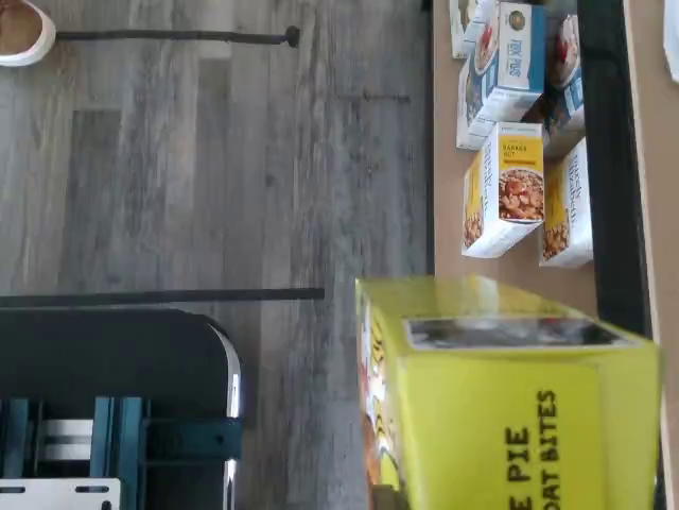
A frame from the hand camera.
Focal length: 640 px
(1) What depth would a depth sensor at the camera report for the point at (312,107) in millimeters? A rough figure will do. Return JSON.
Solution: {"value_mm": 1126}
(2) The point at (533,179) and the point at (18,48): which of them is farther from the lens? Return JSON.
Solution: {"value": "point at (18,48)"}
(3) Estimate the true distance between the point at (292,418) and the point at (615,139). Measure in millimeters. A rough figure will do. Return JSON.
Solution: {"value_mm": 751}
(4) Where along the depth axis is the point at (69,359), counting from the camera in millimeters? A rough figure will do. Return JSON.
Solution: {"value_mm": 692}
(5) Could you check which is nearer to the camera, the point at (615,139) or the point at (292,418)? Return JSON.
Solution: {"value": "point at (615,139)"}
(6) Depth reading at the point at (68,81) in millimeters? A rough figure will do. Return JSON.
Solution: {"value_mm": 1129}
